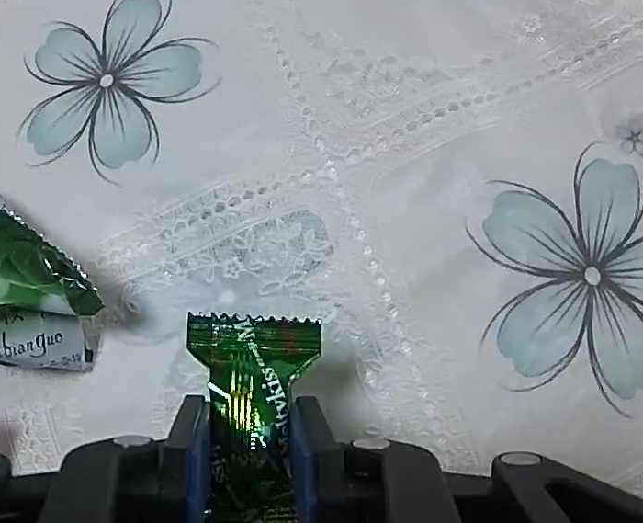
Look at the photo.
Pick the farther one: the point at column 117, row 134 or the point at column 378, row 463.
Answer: The point at column 117, row 134.
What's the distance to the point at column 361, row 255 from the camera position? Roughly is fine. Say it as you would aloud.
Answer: Eight inches.
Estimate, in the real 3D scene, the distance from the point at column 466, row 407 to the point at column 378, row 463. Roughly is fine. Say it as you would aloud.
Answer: Four inches.
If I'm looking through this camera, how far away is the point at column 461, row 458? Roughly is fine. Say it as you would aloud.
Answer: Eight inches.
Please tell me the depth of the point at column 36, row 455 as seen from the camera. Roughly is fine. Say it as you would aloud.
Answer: Eight inches.
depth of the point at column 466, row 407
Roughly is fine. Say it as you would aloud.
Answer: Eight inches.
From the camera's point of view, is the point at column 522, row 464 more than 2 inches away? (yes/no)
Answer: Yes.
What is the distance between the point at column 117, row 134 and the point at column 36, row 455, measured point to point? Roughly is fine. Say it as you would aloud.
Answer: Five inches.
